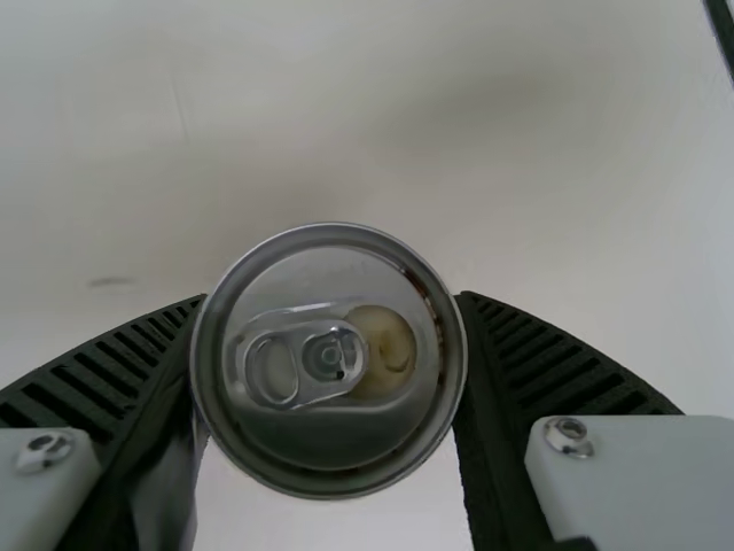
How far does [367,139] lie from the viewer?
0.26 m

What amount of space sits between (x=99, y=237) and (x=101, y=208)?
0.01 m

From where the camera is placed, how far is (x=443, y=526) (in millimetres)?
233

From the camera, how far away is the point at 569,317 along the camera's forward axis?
0.843ft

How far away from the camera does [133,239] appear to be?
0.23m

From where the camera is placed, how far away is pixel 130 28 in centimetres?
24.8

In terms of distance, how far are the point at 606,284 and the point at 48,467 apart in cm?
27.4

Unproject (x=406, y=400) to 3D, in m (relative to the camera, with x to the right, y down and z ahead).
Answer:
(0.009, 0.030, 0.101)

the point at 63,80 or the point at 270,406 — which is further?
the point at 63,80

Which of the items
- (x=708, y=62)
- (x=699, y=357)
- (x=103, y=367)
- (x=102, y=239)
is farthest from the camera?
(x=708, y=62)

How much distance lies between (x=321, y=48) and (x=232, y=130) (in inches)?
2.84

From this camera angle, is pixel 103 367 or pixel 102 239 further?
pixel 102 239

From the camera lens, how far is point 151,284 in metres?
0.23

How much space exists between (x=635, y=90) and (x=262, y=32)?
0.769 ft

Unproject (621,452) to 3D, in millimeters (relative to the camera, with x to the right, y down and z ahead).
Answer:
(37, 27, 64)

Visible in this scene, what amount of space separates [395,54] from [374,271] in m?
0.20

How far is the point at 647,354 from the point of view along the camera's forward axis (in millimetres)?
260

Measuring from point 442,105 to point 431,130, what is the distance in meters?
0.02

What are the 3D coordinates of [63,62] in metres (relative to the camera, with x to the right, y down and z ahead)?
(-0.165, -0.112, 0.241)

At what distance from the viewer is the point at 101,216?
233 mm

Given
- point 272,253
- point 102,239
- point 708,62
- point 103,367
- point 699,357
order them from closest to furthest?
point 103,367, point 272,253, point 102,239, point 699,357, point 708,62

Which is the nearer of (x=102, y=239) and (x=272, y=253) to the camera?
(x=272, y=253)

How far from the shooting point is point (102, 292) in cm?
22.8
